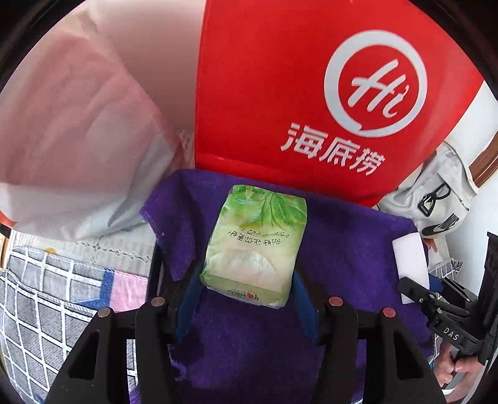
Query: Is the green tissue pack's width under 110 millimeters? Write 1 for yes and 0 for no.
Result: 1
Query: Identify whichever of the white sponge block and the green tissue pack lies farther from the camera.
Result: The white sponge block.
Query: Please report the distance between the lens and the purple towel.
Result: ~128 millimeters.
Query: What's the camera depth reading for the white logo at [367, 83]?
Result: ~78 millimeters.
